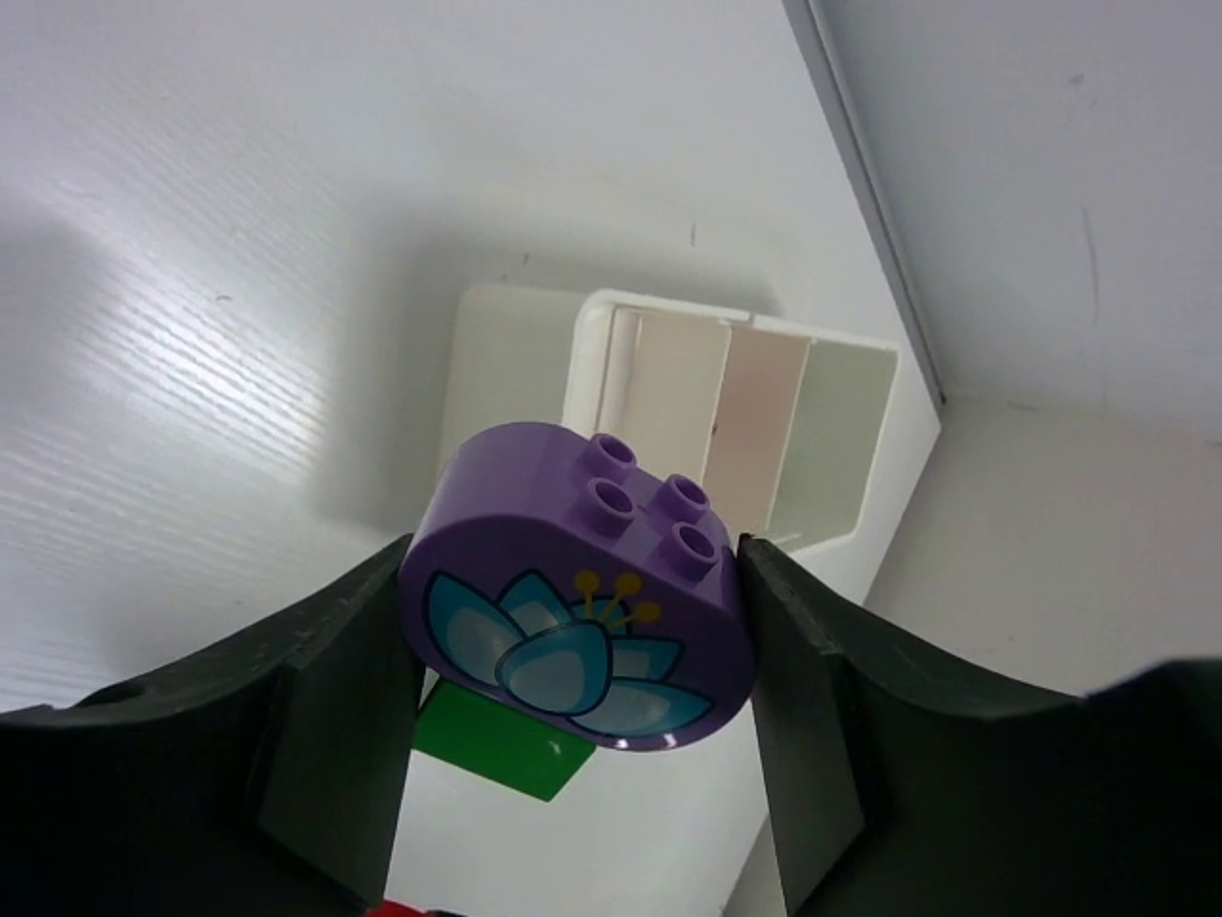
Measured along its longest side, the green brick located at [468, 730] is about 3 cm.
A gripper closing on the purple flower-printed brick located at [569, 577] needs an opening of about 6 cm.
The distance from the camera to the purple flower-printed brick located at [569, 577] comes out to 11 cm.
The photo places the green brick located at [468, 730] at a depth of 13 cm.
